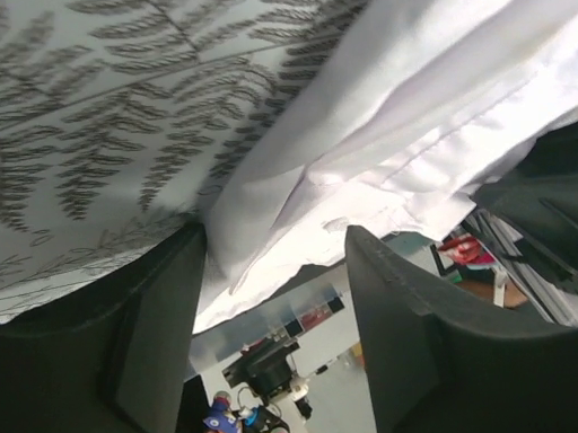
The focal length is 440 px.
The white cloth at [502, 27] on the left side of the tool?
Answer: No.
fingertips to the white cloth at [502, 27], forward component along the gripper's pointing direction only? In cm, please. Roughly is fine.
Answer: About 1 centimetre.
